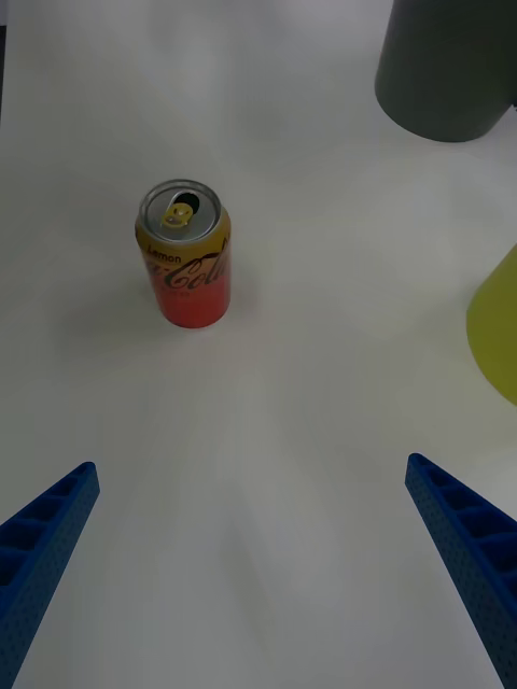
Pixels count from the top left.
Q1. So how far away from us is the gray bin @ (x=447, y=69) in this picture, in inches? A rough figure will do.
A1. 16 inches

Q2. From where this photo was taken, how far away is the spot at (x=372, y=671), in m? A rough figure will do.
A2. 0.28 meters

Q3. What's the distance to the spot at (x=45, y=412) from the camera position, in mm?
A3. 331 millimeters

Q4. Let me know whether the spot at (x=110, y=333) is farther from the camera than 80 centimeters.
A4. No

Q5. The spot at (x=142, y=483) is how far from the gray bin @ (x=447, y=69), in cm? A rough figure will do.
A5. 48 centimeters

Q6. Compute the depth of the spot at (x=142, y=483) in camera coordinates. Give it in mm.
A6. 317 millimeters

